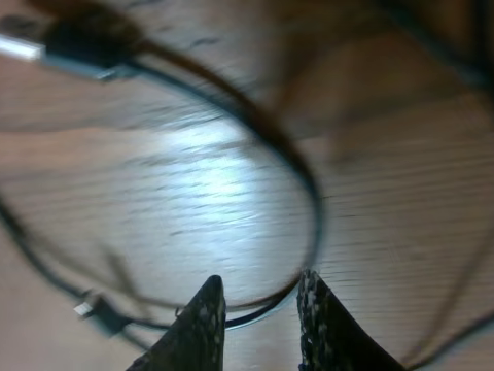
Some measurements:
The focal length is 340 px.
How much farther forward along the tool axis is the plug @ (61, 44) than the fingertips?
a. 1.3 in
b. 0.9 in
a.

Figure out whether the plug @ (61, 44) lies left or right of the hand.
a. left
b. right
a.

How big a vertical shift, in the end effector's frame, aims the gripper at the plug @ (61, 44)?
a. up: 2.7 in
b. down: 2.7 in
a.

